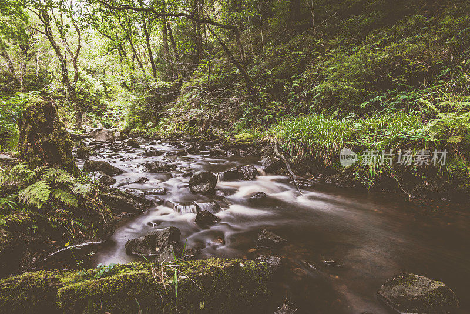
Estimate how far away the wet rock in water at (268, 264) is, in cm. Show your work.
Opposite edges: (258, 256), (278, 267)
True size ≈ 28.2 cm
Apparent size = √((278 - 258)² + (267 - 256)²) = 23 px
Focal length ≈ 180 px
Distance from the camera = focal length × true size / apparent size = 180 × 28.2 / 23 = 220.7 cm
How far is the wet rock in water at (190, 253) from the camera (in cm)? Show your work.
Opposite edges: (181, 254), (200, 250)
True size ≈ 29.0 cm
Apparent size = √((200 - 181)² + (254 - 250)²) = 19 px
Distance from the camera = focal length × true size / apparent size = 180 × 29.0 / 19 = 274.7 cm
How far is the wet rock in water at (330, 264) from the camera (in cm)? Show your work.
Opposite edges: (321, 261), (342, 265)
True size ≈ 27.5 cm
Apparent size = √((342 - 321)² + (265 - 261)²) = 21 px
Distance from the camera = focal length × true size / apparent size = 180 × 27.5 / 21 = 235.7 cm
